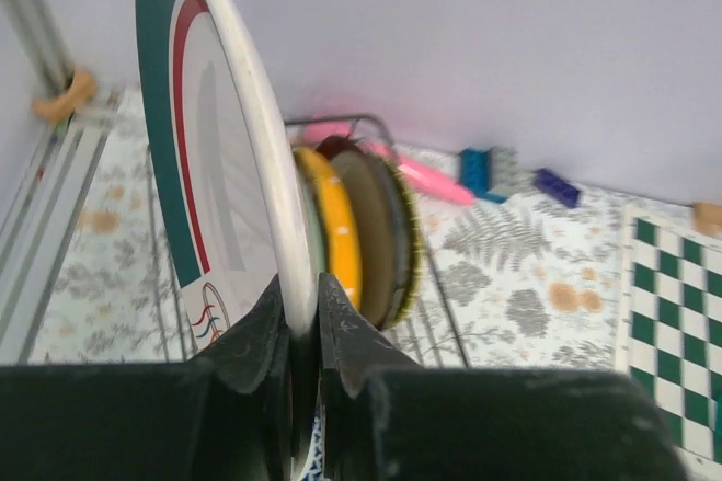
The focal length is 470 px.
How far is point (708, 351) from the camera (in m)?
0.61
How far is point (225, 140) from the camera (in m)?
0.19
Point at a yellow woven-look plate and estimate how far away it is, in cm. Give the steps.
Location: (333, 202)
Edge pixels: (313, 151), (359, 303)
Size in pixels = √((359 − 313)² + (303 − 151)²) = 159 px
Physical size ≈ 13.5 cm
Depth = focal length × physical size / size in pixels = 470 × 13.5 / 159 = 39.9 cm
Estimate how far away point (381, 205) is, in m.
0.39
